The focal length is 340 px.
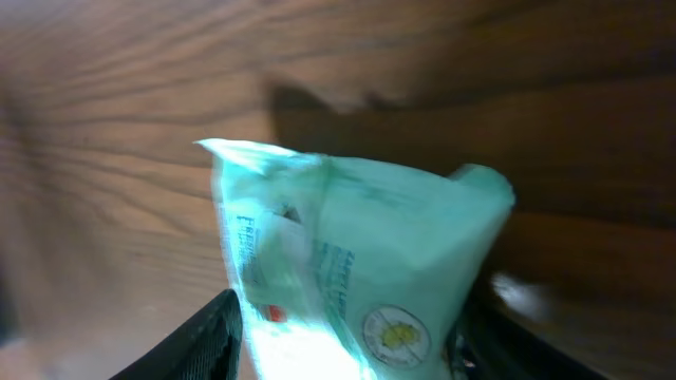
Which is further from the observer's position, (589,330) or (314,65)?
(314,65)

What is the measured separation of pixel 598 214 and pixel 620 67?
0.03m

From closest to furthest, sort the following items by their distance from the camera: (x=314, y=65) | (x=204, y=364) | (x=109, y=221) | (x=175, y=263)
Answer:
(x=204, y=364)
(x=314, y=65)
(x=175, y=263)
(x=109, y=221)

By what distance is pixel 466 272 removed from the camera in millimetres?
74

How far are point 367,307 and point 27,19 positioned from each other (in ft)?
0.88

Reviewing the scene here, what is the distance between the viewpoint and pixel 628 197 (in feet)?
0.23

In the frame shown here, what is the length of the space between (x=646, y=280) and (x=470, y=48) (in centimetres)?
6.2

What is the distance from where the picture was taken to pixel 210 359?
7.2 centimetres

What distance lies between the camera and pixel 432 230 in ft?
0.24

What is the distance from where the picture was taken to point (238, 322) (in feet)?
0.30

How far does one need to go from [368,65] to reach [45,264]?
366mm

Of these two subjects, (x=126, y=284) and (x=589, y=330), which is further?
(x=126, y=284)

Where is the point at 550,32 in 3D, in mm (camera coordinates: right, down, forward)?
(44, -32, 70)

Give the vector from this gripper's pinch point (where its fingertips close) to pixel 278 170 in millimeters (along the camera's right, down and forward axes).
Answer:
(-16, -40, 1)

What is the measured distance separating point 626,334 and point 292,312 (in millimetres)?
76

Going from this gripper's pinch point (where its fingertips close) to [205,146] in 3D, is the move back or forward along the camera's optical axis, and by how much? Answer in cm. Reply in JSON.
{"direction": "forward", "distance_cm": 4.4}

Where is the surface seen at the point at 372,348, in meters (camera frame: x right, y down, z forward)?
(0.009, 0.037, 0.078)

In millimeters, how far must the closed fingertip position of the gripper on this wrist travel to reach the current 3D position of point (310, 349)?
11

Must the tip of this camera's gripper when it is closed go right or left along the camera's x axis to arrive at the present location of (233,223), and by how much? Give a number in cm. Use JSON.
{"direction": "left", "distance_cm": 2.9}

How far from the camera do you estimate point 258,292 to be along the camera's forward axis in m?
0.10

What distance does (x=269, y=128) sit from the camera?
0.12 m

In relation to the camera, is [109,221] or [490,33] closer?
[490,33]

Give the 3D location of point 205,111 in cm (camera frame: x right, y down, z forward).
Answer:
(-5.1, -3.1, 13.5)

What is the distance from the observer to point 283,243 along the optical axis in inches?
3.43

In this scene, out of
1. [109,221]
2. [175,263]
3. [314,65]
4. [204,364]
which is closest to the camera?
[204,364]

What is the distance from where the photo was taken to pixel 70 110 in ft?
0.68

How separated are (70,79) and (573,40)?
0.24 meters
